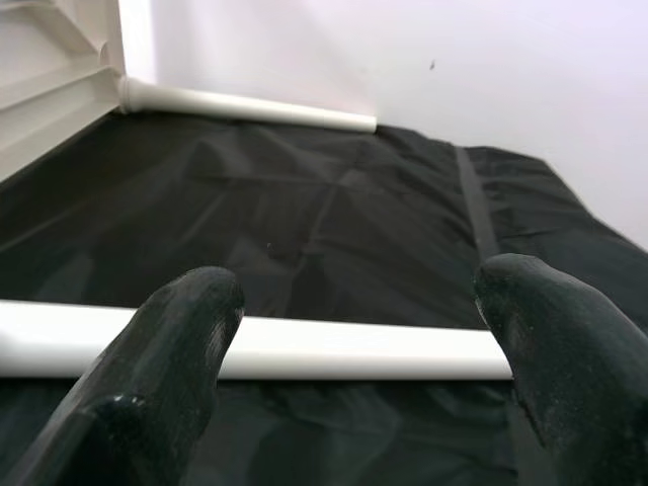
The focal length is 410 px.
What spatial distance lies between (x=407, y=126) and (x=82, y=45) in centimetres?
44.8

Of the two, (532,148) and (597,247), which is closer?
(597,247)

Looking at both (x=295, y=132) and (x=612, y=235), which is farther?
(x=295, y=132)

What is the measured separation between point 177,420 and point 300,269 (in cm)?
20.1

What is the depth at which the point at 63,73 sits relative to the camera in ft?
1.591

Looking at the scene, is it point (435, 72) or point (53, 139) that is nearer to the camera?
point (53, 139)

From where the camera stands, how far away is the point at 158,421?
0.197ft

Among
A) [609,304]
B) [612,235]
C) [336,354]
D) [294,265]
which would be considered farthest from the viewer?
[612,235]

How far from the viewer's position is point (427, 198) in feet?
1.333

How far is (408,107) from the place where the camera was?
0.615 metres

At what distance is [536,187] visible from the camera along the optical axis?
47.5cm

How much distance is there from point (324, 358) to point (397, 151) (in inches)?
15.89

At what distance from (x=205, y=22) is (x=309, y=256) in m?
0.513

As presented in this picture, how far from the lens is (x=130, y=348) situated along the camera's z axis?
0.209 ft

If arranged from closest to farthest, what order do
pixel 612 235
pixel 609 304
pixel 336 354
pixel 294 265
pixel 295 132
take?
pixel 609 304
pixel 336 354
pixel 294 265
pixel 612 235
pixel 295 132

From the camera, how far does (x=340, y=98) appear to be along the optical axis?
2.068 ft

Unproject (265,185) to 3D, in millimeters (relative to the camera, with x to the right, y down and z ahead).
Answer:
(-57, -48, 386)

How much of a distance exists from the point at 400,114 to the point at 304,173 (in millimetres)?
263

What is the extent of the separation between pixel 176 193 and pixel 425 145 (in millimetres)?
367

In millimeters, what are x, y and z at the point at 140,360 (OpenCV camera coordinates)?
(-28, 19, 62)

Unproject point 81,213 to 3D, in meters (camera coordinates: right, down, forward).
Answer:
(-0.180, -0.017, 0.299)

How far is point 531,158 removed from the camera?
1.954 feet

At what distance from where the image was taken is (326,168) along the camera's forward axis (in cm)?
45.0
